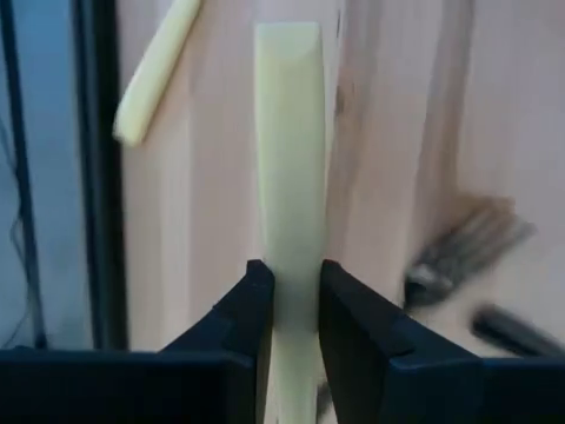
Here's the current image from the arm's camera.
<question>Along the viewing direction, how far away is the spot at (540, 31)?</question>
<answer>16.4 cm</answer>
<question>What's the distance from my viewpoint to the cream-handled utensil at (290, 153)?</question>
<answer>9.1 cm</answer>
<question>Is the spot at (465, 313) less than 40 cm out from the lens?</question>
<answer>yep</answer>
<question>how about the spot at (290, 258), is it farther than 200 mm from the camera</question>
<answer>nope</answer>
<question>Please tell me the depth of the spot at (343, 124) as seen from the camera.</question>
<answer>19.9 cm</answer>
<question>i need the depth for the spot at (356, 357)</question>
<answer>7.3 cm</answer>
